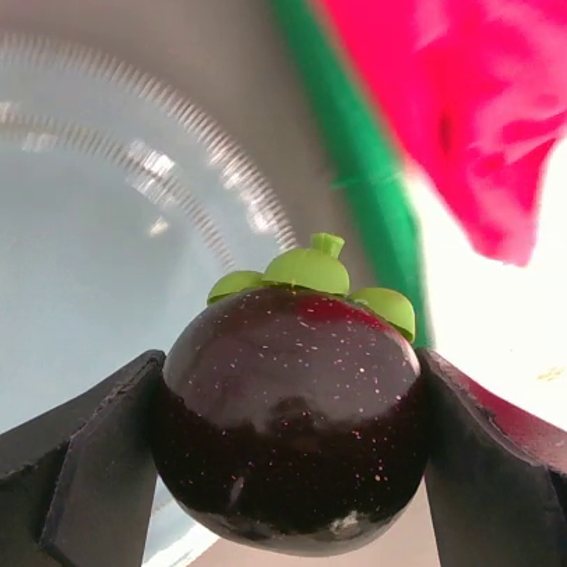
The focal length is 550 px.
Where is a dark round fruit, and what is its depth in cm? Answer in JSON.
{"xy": [289, 418], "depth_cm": 10.3}
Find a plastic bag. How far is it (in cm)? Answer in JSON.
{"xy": [482, 56], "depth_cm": 18.6}
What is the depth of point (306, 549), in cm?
10.8
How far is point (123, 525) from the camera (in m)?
0.108
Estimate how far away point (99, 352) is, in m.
0.220
